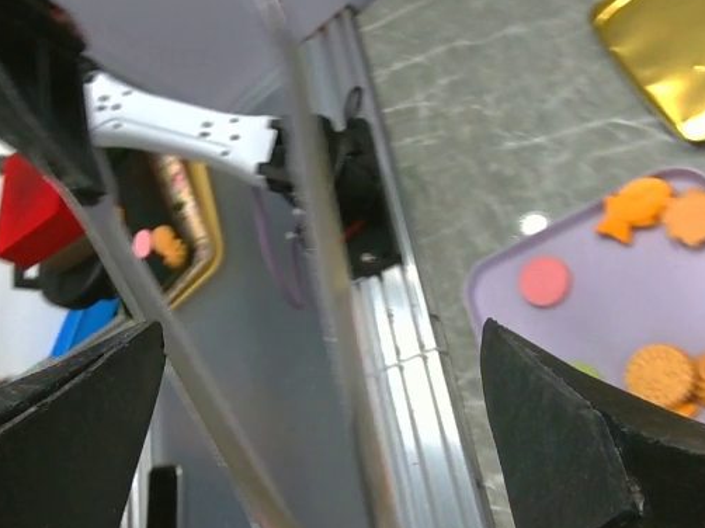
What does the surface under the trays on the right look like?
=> It is a grey-green surface with pale, marble-like veins.
Let me check the distance from the marble table near (483, 111) to the surface at (523, 121). Give it in inches.
=> 1.9 in
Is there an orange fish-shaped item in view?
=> Yes, there is one.
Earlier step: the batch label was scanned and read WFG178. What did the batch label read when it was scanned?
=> WFG178
What's the camera depth reading for the surface at (660, 353), in inches?
=> 16.1 in
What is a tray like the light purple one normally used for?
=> Holding or carrying items
Let me know the depth of the marble table near (483, 111). Give it in inches.
=> 22.7 in
